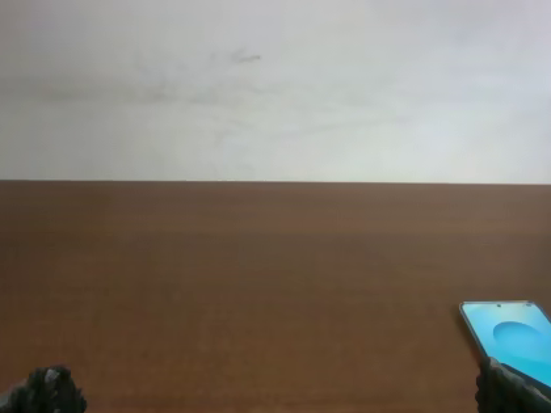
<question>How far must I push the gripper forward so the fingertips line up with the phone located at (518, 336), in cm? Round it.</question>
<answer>20 centimetres.</answer>
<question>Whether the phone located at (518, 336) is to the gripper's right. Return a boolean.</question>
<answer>True</answer>
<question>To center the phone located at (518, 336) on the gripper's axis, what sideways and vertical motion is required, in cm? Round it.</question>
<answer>19 centimetres to the right / 15 centimetres down.</answer>
